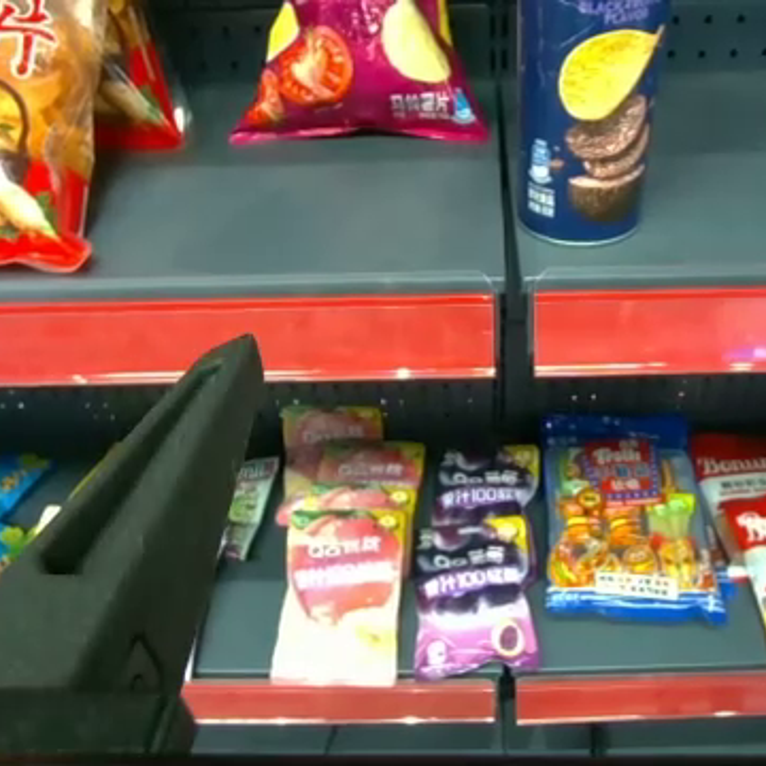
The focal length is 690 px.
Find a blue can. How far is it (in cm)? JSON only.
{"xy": [590, 39], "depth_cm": 28.7}
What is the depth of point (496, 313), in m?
0.33
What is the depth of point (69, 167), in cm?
36.8
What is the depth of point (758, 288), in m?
0.32
